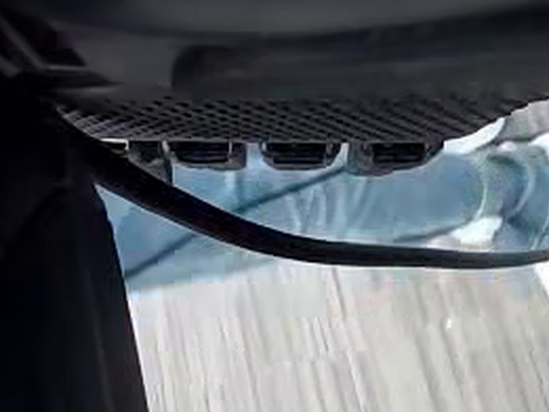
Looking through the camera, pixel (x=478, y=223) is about 86 centimetres away.
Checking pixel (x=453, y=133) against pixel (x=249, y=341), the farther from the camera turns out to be pixel (x=249, y=341).
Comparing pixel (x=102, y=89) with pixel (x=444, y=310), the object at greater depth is pixel (x=444, y=310).
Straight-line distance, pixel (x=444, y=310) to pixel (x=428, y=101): 103 centimetres.
